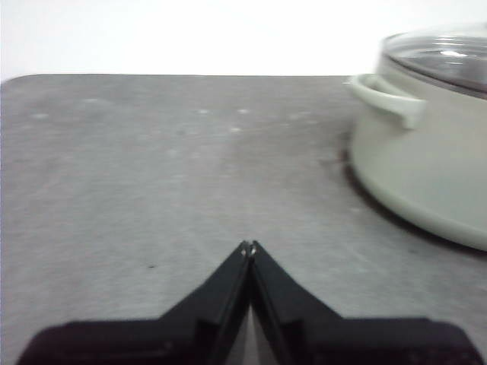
1. Quick sanity check: is the pot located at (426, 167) closer than 300 mm to the end effector tips?
yes
